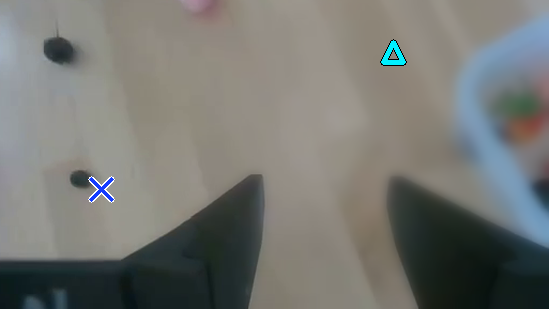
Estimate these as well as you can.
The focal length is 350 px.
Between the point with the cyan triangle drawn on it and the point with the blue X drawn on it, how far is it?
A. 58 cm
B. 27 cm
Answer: B
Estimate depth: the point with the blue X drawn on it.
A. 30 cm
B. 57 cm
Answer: A
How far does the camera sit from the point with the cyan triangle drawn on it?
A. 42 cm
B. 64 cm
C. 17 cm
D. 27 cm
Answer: D
